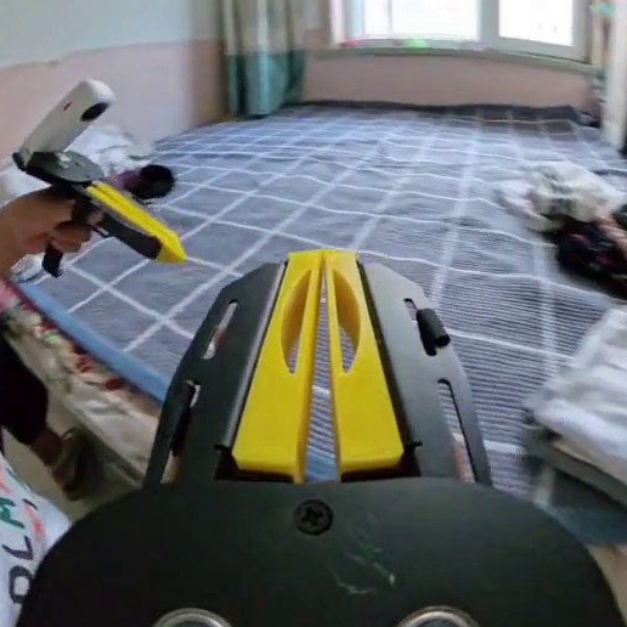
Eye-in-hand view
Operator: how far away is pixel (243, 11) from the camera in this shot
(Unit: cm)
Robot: It's roughly 136.8cm from the lens.
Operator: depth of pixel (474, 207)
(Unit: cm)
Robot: About 70.1cm.
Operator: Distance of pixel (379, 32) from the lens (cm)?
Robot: Maybe 155.4cm.
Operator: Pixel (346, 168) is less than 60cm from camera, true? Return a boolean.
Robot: False
